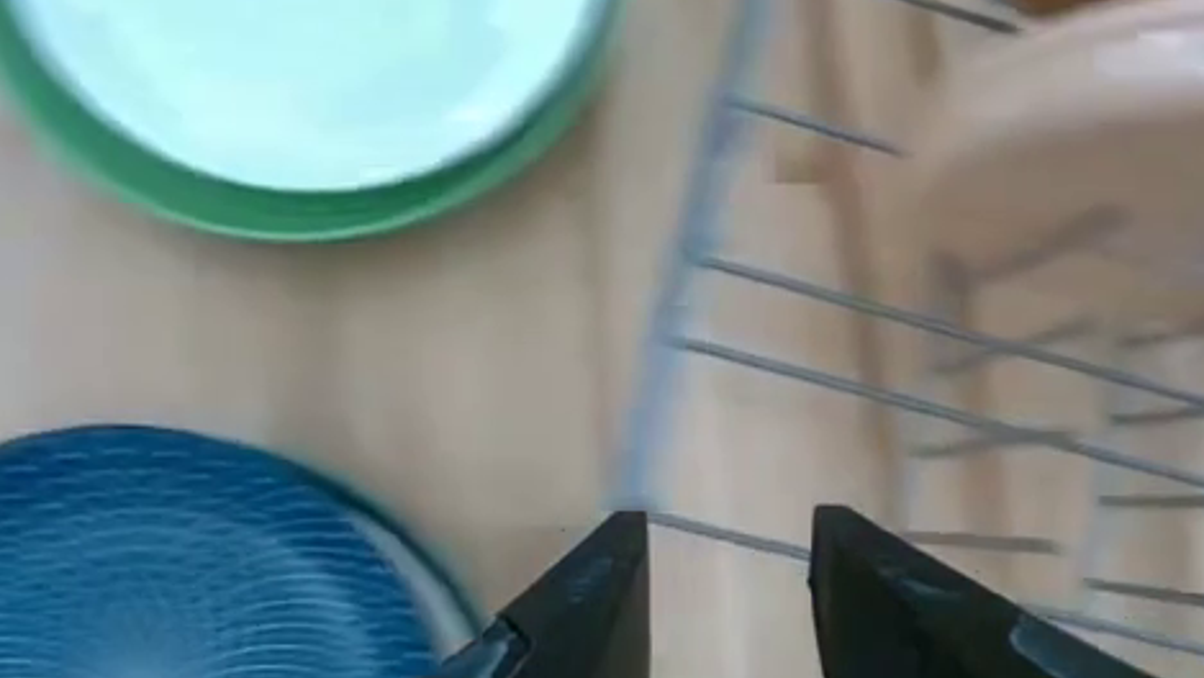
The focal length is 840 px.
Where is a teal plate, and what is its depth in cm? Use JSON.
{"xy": [240, 211], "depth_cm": 30.8}
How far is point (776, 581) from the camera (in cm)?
34.9
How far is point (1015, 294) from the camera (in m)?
0.376
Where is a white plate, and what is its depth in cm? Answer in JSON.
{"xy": [306, 73], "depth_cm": 33.5}
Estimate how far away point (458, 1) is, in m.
0.338
